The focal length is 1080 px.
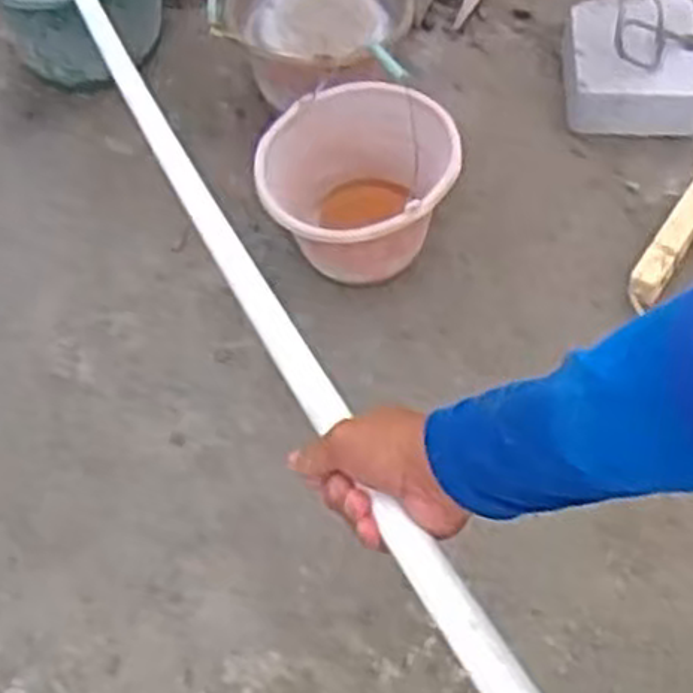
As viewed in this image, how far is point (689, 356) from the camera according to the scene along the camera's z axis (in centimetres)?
46.0

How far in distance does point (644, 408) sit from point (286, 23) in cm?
131.3

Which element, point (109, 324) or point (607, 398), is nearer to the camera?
point (607, 398)

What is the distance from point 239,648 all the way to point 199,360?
16.14 inches

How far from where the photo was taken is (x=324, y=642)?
4.507 ft

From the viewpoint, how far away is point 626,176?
1659 millimetres

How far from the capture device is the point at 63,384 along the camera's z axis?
153.9 centimetres

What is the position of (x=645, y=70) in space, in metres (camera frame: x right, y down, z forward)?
(0.456, -0.420, 1.629)

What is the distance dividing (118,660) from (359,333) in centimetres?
53.9

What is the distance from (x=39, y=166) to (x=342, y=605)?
0.85m

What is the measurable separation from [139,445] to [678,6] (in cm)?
109.3

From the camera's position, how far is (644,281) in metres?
1.53

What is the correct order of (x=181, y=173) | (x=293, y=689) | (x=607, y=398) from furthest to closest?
1. (x=293, y=689)
2. (x=181, y=173)
3. (x=607, y=398)

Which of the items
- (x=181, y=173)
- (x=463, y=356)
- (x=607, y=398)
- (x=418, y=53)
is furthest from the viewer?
(x=418, y=53)

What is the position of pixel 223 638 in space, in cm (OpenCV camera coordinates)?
(-15.4, 36.4, 137.4)

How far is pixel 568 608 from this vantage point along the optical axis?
4.496 feet

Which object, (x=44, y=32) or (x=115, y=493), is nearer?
(x=115, y=493)

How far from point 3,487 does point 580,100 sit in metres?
1.04

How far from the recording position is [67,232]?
1634mm

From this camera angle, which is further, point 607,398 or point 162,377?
point 162,377

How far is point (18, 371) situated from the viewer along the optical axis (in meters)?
1.54

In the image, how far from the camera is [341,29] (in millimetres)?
1673

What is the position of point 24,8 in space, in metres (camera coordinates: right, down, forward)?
(-0.490, -0.515, 1.605)
